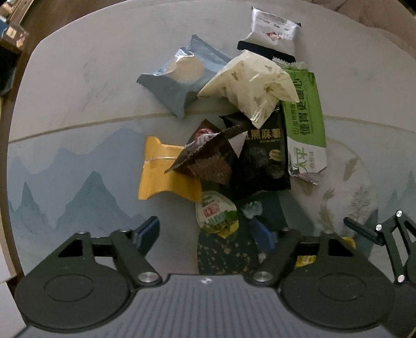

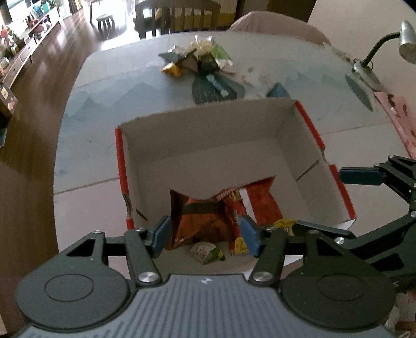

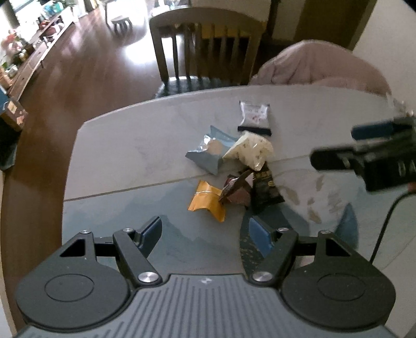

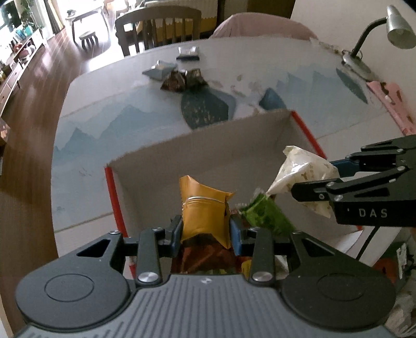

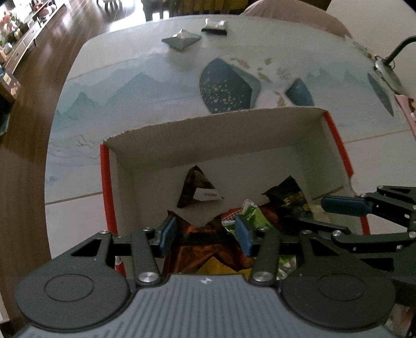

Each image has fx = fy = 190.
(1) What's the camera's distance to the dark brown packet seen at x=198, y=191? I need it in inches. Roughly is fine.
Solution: 9 inches
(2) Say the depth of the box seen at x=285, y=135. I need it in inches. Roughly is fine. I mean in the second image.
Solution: 13 inches
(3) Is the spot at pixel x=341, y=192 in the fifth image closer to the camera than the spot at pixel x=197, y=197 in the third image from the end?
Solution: yes
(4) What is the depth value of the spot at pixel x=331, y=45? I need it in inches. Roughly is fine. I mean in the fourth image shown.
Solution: 25 inches
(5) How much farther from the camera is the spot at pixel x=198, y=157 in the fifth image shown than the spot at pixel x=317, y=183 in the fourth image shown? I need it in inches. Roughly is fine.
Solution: 5 inches
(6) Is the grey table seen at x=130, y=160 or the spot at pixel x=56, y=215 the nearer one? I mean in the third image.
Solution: the grey table seen at x=130, y=160
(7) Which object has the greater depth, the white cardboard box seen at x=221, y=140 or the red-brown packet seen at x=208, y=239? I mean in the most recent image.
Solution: the white cardboard box
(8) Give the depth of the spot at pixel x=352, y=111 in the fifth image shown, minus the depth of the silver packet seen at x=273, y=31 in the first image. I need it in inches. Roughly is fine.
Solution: 8 inches
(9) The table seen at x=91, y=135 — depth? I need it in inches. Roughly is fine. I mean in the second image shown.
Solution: 13 inches
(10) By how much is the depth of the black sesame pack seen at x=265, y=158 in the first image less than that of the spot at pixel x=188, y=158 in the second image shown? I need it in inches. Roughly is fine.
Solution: 7 inches
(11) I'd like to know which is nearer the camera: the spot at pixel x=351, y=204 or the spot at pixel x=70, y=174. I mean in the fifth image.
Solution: the spot at pixel x=351, y=204
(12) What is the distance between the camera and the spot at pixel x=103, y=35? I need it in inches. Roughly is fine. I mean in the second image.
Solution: 73 inches
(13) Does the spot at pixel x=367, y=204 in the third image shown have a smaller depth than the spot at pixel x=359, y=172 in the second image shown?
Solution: no
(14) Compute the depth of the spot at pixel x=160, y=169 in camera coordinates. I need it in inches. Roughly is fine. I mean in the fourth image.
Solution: 11 inches
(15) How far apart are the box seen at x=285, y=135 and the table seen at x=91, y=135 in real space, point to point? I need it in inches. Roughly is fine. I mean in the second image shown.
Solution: 15 inches
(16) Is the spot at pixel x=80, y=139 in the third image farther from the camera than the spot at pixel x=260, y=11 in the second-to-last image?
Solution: no
